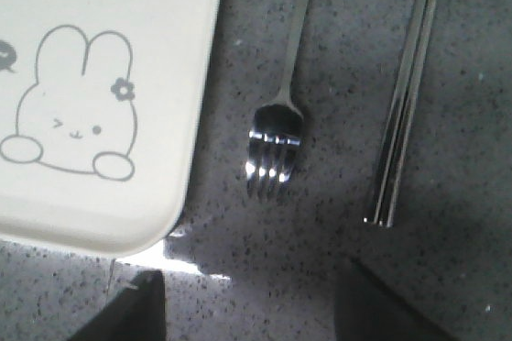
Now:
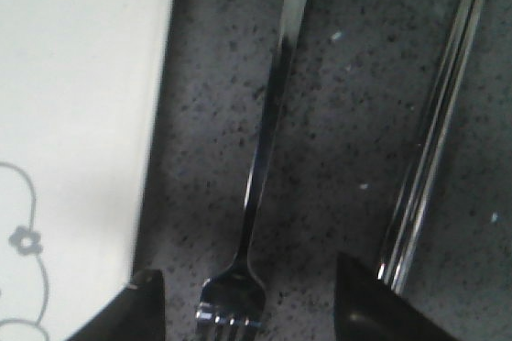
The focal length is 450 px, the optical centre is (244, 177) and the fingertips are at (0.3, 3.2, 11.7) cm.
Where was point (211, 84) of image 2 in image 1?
out of view
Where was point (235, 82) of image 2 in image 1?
out of view
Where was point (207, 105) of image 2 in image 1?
out of view
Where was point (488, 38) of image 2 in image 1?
out of view
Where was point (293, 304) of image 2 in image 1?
[324, 148]
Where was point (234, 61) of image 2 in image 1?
out of view
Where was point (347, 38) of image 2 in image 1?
out of view
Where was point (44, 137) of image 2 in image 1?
[141, 13]
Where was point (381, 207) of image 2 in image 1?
[390, 68]
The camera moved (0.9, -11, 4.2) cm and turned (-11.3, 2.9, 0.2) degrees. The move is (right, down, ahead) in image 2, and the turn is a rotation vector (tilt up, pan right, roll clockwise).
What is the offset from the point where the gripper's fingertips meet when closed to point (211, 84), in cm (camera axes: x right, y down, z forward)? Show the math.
In image 1: out of view, so can't triangulate
Estimated depth ≈ 16.2 cm
Right of the camera = (x - centre x) · depth / focal length = (211 - 244) · 16.2 / 450 = -1.2 cm
Down from the camera = (y - centre y) · depth / focal length = (84 - 177) · 16.2 / 450 = -3.3 cm
From the fingertips = (right, down, depth) - fingertips = (-1.2, -3.3, 16.2) - (0.3, 3.2, 11.7) = (-1.5, -6.5, 4.5) cm
Is that point where the fingertips would close? no
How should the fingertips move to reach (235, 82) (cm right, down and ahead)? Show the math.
In image 1: out of view, so can't triangulate
Estimated depth ≈ 16.3 cm
Right of the camera = (x - centre x) · depth / focal length = (235 - 244) · 16.3 / 450 = -0.3 cm
Down from the camera = (y - centre y) · depth / focal length = (82 - 177) · 16.3 / 450 = -3.4 cm
From the fingertips = (right, down, depth) - fingertips = (-0.3, -3.4, 16.3) - (0.3, 3.2, 11.7) = (-0.6, -6.6, 4.6) cm
Is that point where the fingertips would close? no
